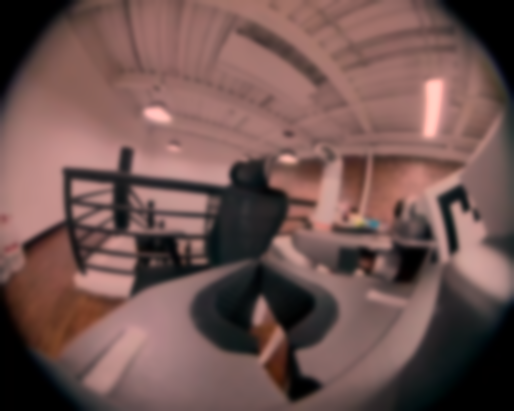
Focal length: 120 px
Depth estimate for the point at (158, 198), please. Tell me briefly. Depth: 13.5 ft.
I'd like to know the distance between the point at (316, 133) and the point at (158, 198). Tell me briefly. I get 20.5 ft.
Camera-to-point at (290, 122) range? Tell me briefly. 10.0 ft.
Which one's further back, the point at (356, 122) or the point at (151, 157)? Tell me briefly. The point at (151, 157).
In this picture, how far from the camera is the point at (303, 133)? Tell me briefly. The camera is 11.2 ft from the point at (303, 133).
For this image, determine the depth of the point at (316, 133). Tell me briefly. Its depth is about 10.8 ft.
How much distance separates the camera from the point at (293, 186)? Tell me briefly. 15.0 ft.
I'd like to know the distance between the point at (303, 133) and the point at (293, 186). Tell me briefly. I get 6.4 ft.
